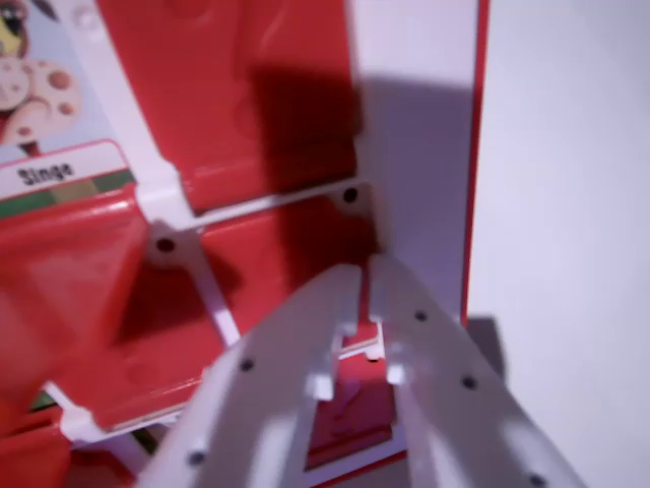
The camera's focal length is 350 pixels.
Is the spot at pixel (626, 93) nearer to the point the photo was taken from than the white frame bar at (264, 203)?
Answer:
no
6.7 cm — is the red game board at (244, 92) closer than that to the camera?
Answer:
yes
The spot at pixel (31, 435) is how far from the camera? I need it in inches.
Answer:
Close to 2.5 in.
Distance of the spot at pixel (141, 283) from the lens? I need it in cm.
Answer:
Roughly 5.4 cm from the viewpoint.
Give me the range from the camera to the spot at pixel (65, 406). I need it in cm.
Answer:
About 6.3 cm.
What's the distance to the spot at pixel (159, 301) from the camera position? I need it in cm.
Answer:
I'd estimate 5.6 cm.
